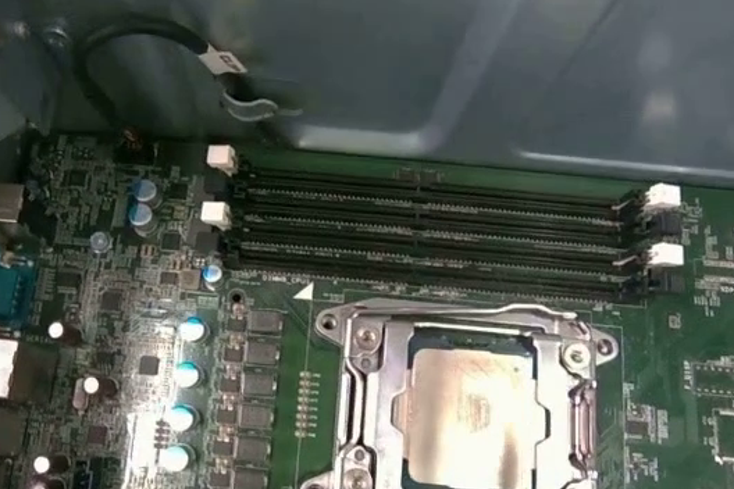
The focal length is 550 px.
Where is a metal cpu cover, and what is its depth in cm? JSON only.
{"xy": [467, 402], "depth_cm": 17.5}
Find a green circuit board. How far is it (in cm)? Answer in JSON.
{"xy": [670, 395], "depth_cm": 18.4}
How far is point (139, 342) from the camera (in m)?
0.186
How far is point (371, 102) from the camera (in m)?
0.177
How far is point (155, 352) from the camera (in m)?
0.185
